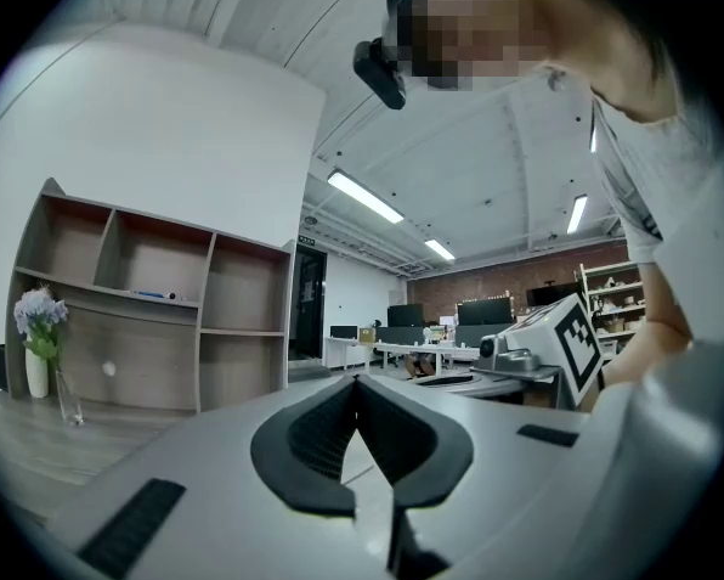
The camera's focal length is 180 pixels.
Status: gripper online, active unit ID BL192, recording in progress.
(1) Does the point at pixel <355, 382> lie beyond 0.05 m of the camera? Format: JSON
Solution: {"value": true}
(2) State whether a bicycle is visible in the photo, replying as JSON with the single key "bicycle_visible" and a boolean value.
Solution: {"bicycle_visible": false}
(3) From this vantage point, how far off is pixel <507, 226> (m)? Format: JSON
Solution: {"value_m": 3.14}
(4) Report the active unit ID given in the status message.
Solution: Unit ID BL192
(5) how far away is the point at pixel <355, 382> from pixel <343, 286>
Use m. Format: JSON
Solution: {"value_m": 4.18}
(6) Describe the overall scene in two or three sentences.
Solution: A fisheye view from a gripper shows its black fingers in front of an office-like room with desks, monitors and ceiling lights. On the left, a wooden shelf unit stands against a white wall, with flowers and a clear glass vase beside it. On the right, a person in a light-coloured top leans in near a white box bearing a black-and-white square marker.
